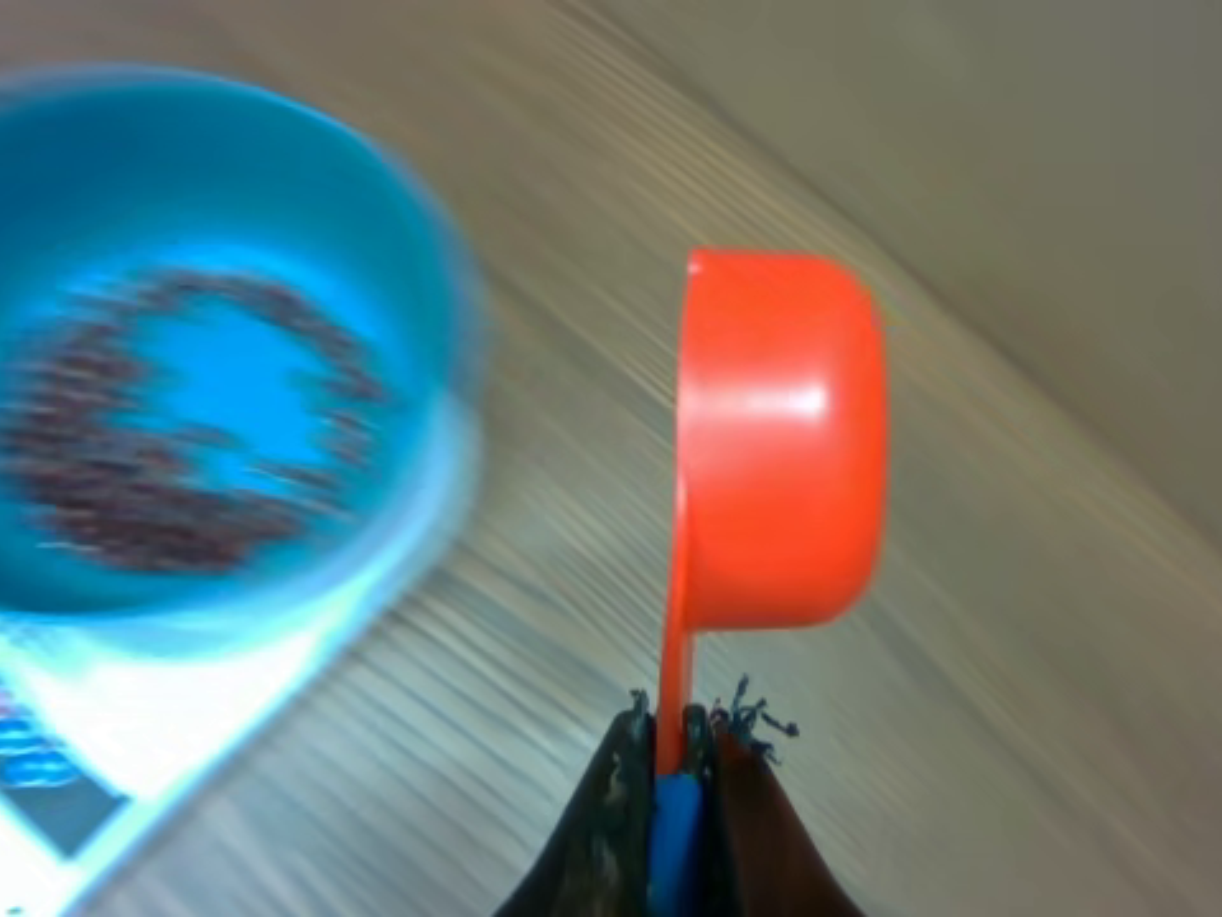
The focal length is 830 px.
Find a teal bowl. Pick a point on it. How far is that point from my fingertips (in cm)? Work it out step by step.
Where the fingertips would meet: at (699, 758), depth ≈ 9.5 cm
Teal bowl: at (92, 174), depth ≈ 25.6 cm
Forward = object depth - fingertip depth = 25.6 - 9.5 = 16.1 cm
Right of the fingertips ≈ -19.0 cm
Down from the fingertips ≈ -12.2 cm
Total distance = √(forward² + right² + down²) = √(16.1² + (-19.0)² + (-12.2)²) = 27.7 cm
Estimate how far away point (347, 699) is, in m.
0.291
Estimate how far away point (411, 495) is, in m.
0.282
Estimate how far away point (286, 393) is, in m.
0.287
